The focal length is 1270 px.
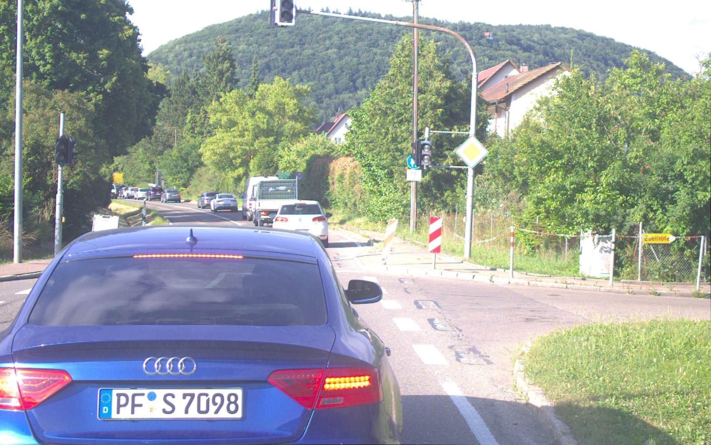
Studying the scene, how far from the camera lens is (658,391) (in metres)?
9.73

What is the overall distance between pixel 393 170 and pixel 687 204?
28.7 m

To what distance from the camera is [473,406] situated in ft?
31.3

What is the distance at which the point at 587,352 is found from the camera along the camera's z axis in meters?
12.0

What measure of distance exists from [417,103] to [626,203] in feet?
86.6

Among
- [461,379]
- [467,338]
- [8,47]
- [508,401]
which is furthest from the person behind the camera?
[8,47]

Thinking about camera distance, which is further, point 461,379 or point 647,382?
point 461,379

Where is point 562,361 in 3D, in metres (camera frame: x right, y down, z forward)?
(1.89, 1.28, 11.41)

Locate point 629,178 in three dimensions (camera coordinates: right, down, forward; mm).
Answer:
(5902, -829, 27088)

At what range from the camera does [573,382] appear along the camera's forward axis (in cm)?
1000

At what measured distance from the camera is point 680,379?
10.6 meters

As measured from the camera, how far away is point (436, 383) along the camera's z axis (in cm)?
1079

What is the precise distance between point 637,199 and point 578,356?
54.6 feet

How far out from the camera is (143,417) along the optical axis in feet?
14.9

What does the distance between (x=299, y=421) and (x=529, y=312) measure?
14466 millimetres

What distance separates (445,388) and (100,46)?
204 feet

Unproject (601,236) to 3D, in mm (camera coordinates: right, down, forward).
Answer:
(5519, 416, 28224)

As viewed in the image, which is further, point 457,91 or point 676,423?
point 457,91

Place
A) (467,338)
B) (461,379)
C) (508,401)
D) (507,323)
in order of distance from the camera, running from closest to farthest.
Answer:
1. (508,401)
2. (461,379)
3. (467,338)
4. (507,323)

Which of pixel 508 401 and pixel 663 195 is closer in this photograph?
pixel 508 401

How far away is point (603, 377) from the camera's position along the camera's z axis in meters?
10.2

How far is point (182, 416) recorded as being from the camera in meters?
4.56

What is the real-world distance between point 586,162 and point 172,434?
78.6 feet
